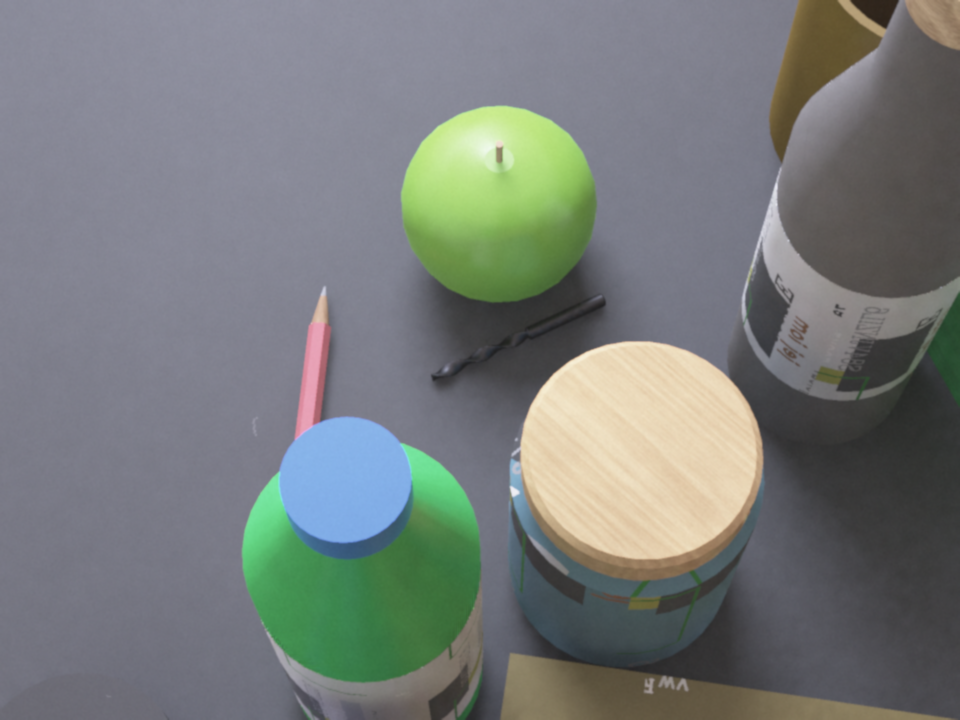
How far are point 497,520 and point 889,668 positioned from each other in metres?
0.133

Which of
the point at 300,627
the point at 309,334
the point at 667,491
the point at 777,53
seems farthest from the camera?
the point at 777,53

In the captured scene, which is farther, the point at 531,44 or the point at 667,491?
the point at 531,44

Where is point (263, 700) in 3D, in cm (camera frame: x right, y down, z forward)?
(-6.8, 10.7, 56.2)

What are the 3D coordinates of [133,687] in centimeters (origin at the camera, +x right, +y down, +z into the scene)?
(-10.6, 10.0, 54.5)

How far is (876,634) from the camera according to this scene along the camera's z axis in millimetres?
569

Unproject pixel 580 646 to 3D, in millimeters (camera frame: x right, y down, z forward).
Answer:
(31, 88, 547)

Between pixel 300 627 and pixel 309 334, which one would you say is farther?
pixel 309 334

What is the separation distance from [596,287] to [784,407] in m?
0.082

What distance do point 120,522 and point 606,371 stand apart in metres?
0.187

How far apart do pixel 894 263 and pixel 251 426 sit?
9.09 inches

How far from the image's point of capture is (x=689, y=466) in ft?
1.573

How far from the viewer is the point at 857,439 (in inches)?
23.44

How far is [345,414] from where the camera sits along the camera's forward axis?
23.63 inches

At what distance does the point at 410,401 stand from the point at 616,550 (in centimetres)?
14.9

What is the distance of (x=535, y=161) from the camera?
0.571 metres

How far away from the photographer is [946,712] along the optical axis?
0.559 metres

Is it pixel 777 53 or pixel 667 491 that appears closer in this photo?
pixel 667 491

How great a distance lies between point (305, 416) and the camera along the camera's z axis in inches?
23.33

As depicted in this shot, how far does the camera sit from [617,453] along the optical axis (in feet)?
1.578

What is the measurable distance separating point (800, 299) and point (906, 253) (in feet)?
0.165

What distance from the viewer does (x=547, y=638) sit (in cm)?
56.2

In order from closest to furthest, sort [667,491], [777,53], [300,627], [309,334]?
[300,627]
[667,491]
[309,334]
[777,53]
